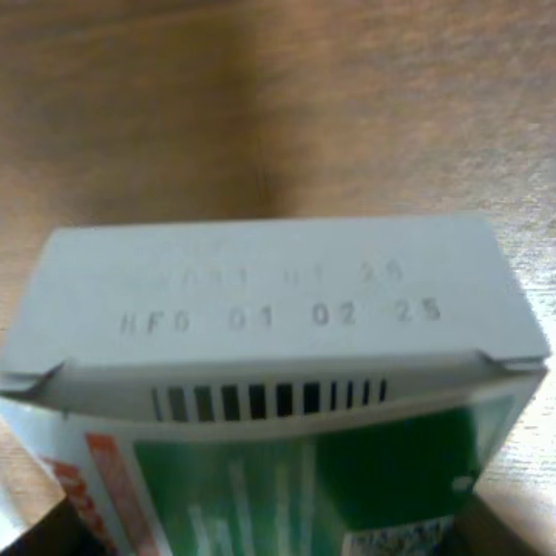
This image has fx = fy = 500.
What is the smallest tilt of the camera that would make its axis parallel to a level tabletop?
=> about 61°
